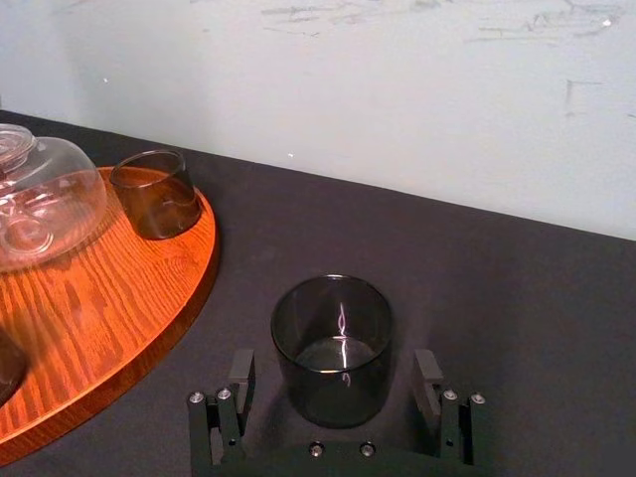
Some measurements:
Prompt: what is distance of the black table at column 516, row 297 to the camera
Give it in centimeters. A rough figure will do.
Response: about 28 cm

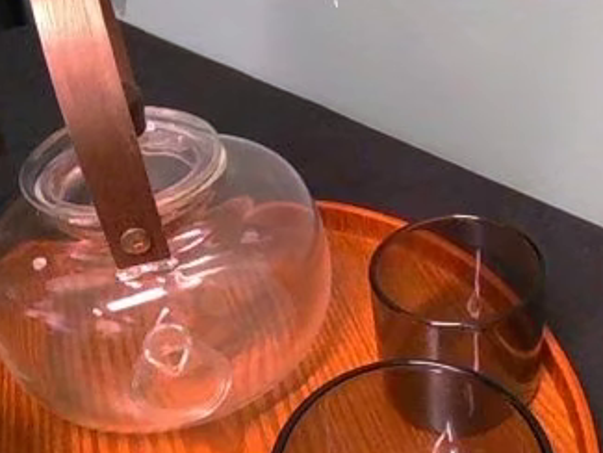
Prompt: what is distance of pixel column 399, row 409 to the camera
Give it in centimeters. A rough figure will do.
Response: about 19 cm

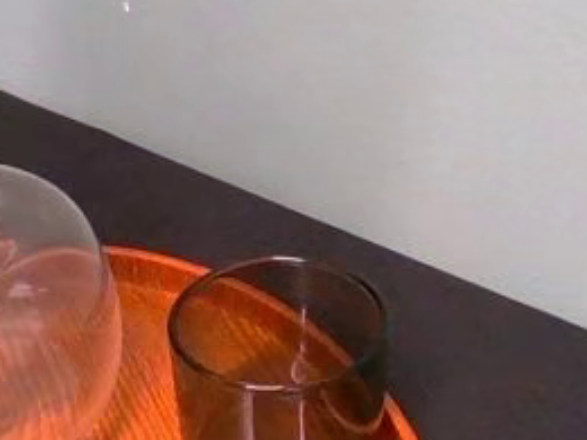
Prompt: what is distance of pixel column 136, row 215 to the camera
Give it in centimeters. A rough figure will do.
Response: about 46 cm

